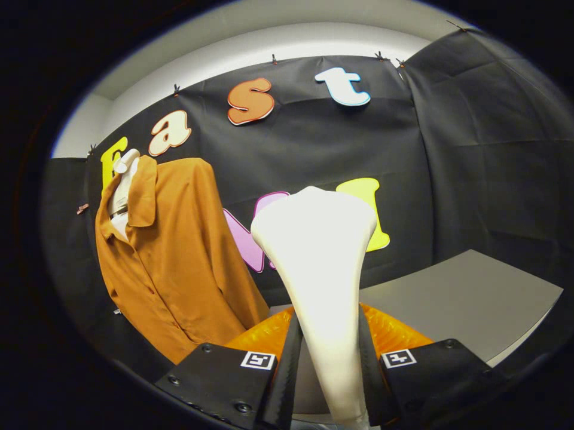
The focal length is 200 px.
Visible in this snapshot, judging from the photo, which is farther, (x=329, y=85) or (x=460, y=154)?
(x=329, y=85)

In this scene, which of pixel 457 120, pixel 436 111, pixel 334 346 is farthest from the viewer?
pixel 436 111

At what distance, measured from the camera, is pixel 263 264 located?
736 mm

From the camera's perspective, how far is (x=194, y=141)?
69.4cm

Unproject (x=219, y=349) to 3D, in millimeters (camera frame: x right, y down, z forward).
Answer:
(-37, 70, 67)

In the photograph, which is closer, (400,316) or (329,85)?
(400,316)

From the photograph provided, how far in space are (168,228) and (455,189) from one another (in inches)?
36.83

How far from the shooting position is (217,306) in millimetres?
271

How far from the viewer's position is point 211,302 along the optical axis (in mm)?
272

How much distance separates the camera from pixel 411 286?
0.948 feet

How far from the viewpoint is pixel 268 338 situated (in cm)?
8.9

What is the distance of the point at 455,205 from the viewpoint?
58.6cm

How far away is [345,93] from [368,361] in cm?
90.6

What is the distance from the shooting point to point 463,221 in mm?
560

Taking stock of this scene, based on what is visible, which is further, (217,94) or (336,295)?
(217,94)

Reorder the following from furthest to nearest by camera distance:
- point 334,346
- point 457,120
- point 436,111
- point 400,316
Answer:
1. point 436,111
2. point 457,120
3. point 400,316
4. point 334,346

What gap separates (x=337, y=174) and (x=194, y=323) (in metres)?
0.686

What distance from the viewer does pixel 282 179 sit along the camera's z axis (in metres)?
0.710

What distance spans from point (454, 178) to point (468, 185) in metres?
0.071

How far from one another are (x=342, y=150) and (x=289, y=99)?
0.337m

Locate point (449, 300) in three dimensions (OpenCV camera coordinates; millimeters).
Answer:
(252, 161, 203)

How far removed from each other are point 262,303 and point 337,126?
0.723 metres

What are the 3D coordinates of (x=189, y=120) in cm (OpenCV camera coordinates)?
(-45.4, -46.3, 68.2)
